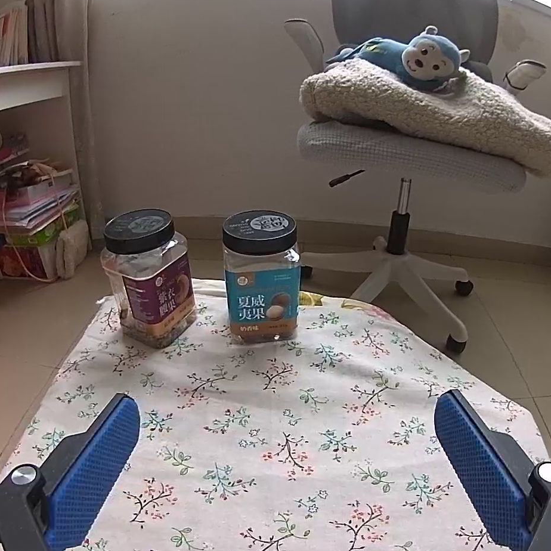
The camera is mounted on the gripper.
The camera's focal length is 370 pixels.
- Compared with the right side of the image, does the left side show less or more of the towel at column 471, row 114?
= less
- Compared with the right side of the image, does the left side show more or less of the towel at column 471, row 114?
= less
